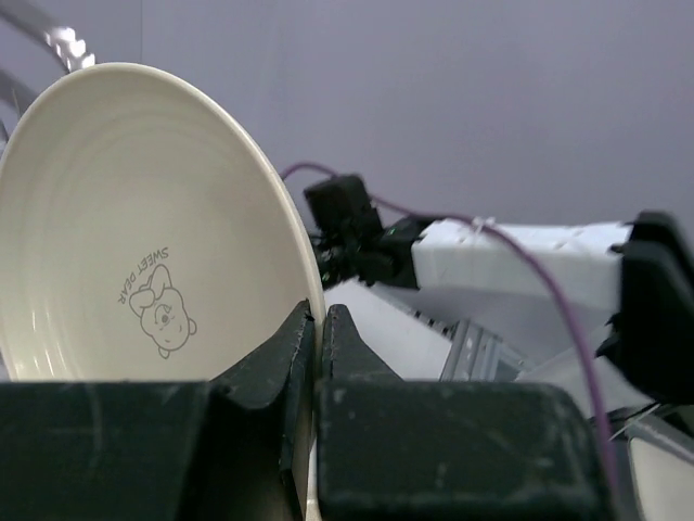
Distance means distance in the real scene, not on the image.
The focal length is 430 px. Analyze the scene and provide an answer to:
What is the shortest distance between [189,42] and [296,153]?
24.8cm

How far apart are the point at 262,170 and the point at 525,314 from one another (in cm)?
71.0

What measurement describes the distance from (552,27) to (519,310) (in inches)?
17.81

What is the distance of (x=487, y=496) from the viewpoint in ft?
0.096

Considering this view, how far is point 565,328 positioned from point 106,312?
0.742 metres

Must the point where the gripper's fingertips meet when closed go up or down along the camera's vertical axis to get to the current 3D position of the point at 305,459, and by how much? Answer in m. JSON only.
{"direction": "down", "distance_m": 0.031}

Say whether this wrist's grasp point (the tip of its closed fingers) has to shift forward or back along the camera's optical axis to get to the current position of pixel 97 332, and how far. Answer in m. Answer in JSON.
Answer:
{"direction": "forward", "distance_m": 0.052}

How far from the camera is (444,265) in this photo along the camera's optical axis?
40.8 centimetres

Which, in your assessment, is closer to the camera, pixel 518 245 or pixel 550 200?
pixel 518 245

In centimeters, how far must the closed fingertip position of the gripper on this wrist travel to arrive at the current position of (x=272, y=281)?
2.6

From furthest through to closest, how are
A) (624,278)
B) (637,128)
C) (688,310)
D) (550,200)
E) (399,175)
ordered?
(399,175), (550,200), (637,128), (624,278), (688,310)

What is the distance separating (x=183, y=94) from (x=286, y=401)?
0.129 metres

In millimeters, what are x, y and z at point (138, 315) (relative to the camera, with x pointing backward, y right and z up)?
(-191, -91, -23)

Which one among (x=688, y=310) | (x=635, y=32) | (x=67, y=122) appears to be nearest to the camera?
(x=67, y=122)

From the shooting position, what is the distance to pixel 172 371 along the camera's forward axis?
7.45 inches

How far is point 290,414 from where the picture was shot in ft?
0.249

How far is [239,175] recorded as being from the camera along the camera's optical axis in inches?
6.22

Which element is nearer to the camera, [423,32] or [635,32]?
[635,32]

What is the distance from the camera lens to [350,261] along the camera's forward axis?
474mm

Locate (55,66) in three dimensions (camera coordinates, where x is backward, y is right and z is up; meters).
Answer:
(-0.262, -0.176, 0.123)

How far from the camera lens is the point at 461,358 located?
0.737 meters

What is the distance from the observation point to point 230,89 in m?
0.713

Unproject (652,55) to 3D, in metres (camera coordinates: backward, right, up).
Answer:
(-0.466, 0.347, 0.231)

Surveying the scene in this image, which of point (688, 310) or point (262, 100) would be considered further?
point (262, 100)

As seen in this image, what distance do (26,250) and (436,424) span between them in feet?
0.767

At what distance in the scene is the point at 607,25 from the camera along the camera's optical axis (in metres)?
0.466

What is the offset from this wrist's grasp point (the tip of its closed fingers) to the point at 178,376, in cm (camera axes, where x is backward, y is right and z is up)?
(-3.9, -6.6, -3.3)
